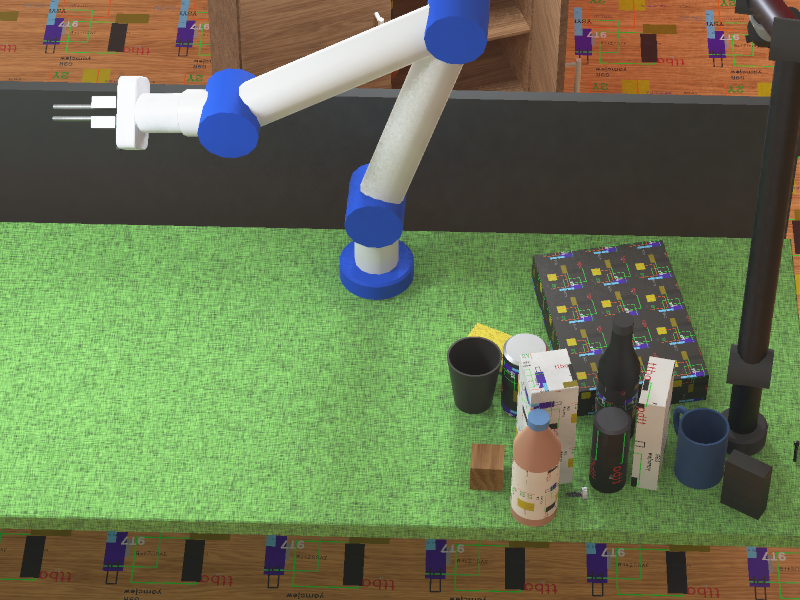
what's the real distance the bottle @ (535, 472) to the box @ (746, 484)
Answer in meters. Just the number.
0.30
So how far away from us is the box @ (746, 484) in this picture (meters)? Just the number.
3.72
Distance from camera to the bottle @ (535, 472): does it exceed 3 meters?
Yep.
Give me the depth of the spot at pixel (755, 433). Answer in meters. Just the number.
3.83
How far does the spot at pixel (647, 286) lie from the point of view of this shot (meters)? Just the number.
4.01
So how far away from us is the spot at pixel (185, 94) in this picture (meters)? Just the number.
3.81
